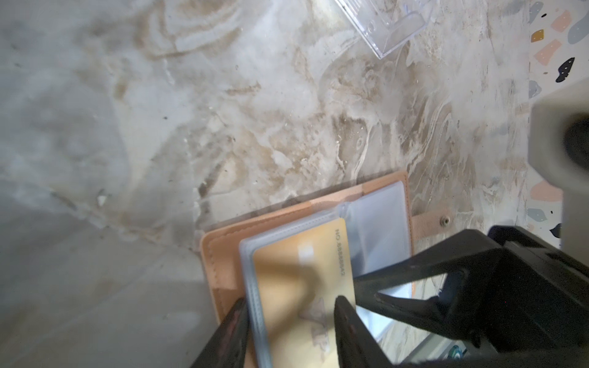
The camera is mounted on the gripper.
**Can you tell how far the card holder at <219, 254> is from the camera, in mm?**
91mm.

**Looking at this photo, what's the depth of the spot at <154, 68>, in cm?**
7.9cm.

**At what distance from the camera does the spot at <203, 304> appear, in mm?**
91mm.

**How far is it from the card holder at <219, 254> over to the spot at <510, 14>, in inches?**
21.6in.

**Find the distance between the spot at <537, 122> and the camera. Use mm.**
485mm.

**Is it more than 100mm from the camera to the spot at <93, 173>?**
No.

